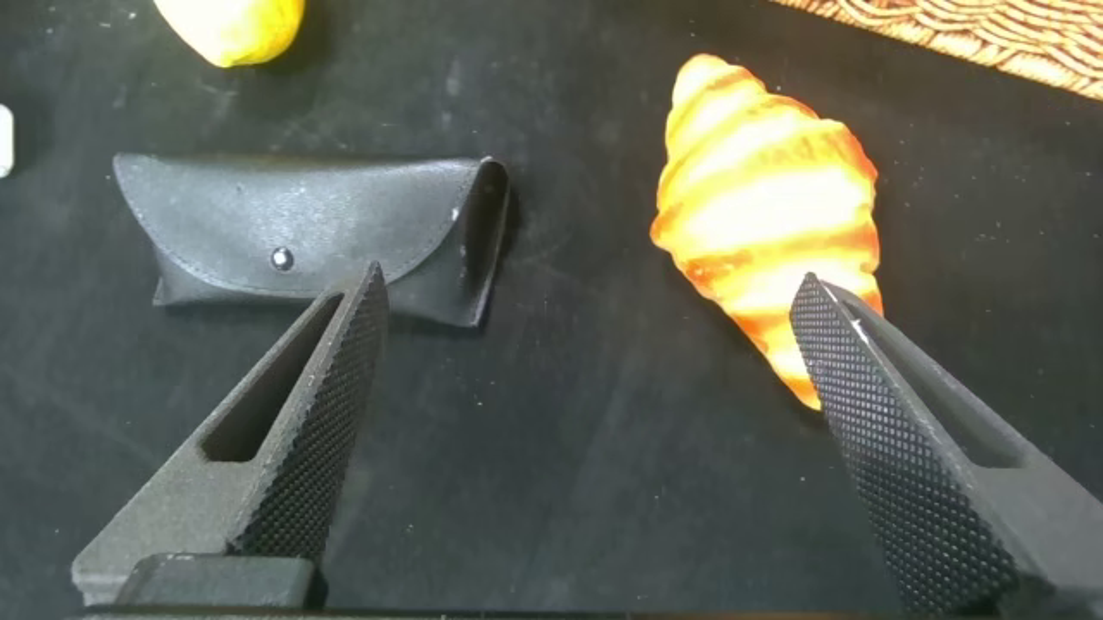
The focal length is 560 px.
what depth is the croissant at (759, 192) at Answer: Looking through the camera, the croissant at (759, 192) is about 19 cm away.
